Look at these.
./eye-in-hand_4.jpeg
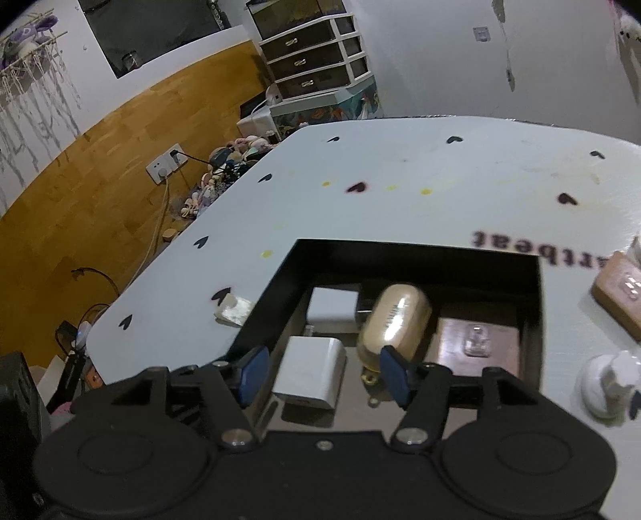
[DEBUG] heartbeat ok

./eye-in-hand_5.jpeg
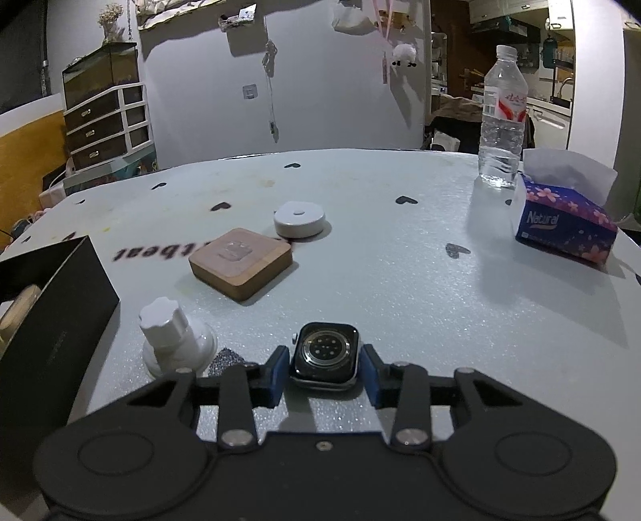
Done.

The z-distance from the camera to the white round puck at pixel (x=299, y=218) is 277 millimeters.
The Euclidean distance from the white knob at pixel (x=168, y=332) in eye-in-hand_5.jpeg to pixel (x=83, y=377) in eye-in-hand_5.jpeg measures 95 millimeters.
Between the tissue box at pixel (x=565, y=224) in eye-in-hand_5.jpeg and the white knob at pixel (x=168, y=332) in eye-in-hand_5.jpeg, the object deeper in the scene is the tissue box.
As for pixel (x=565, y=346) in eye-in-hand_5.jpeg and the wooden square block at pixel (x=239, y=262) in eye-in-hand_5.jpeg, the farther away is the wooden square block at pixel (x=239, y=262) in eye-in-hand_5.jpeg.
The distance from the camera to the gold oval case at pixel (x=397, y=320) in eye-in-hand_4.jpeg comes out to 199 millimeters.
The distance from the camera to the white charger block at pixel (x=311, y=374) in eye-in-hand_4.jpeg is 205 millimeters.
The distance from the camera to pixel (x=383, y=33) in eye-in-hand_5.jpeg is 759 millimeters.
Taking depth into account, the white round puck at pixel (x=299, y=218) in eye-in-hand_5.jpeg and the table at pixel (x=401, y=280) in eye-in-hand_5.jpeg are 115 millimeters apart.
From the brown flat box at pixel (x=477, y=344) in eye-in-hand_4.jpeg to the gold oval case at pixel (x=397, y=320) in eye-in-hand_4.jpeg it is 61 millimeters.
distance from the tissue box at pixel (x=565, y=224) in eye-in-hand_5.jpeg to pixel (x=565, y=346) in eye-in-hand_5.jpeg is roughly 136 millimeters
